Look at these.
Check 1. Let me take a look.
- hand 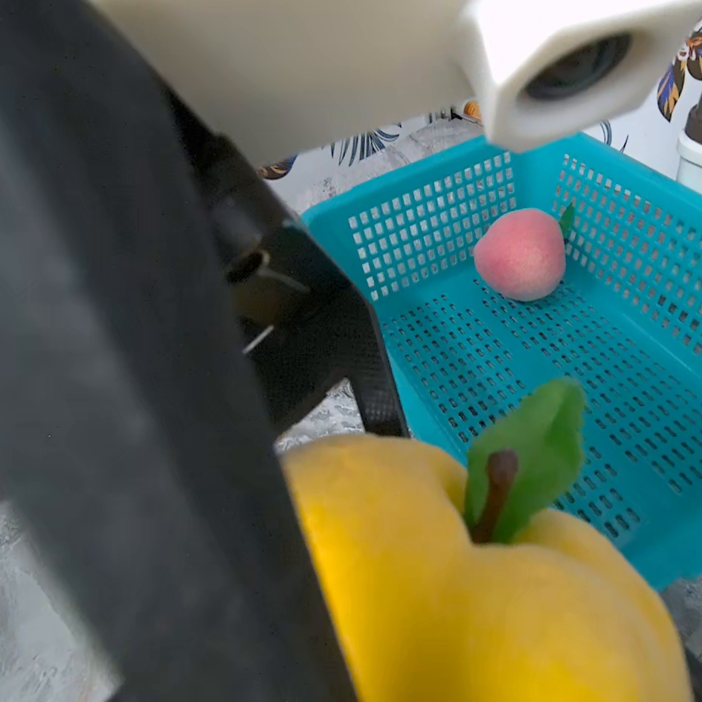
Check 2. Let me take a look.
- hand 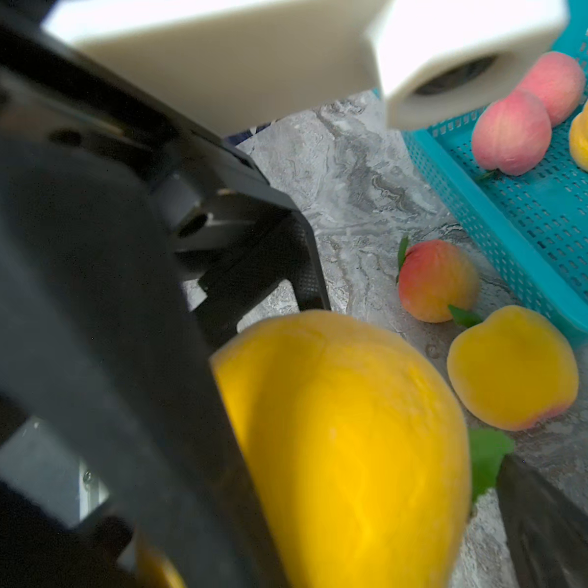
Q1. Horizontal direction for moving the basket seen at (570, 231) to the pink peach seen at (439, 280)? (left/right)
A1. Left

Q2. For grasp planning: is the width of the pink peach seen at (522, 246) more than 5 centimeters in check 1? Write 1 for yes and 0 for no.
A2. 1

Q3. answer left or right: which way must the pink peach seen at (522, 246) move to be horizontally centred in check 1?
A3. Left

